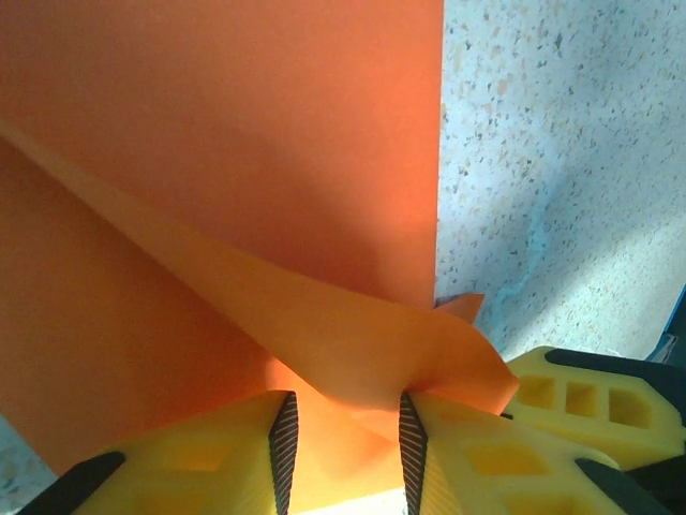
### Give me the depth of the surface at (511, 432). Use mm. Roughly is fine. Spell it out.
Sixty-nine millimetres

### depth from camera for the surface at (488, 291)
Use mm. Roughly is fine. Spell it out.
One hundred forty-nine millimetres

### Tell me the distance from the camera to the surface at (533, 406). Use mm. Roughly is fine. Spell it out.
One hundred twenty-five millimetres

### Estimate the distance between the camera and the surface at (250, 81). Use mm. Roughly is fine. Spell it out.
Sixty-eight millimetres

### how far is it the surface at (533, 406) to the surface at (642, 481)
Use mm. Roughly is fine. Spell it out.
Thirty-five millimetres

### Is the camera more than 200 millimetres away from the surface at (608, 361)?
Nope

